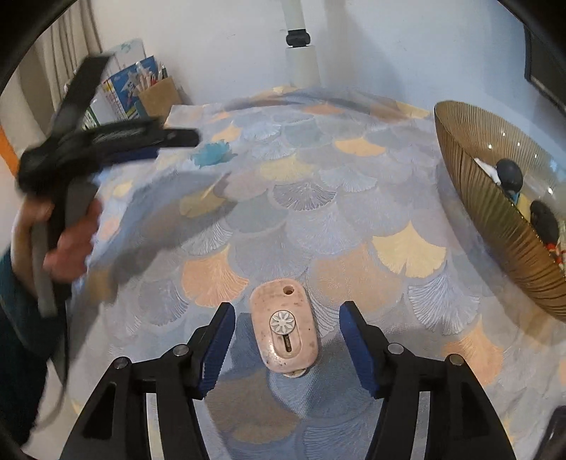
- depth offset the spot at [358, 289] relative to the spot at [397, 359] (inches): 2.5
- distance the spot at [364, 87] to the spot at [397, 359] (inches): 16.1
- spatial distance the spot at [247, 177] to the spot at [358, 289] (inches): 6.0
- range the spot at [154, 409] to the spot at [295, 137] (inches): 11.5
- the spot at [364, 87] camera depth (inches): 11.4
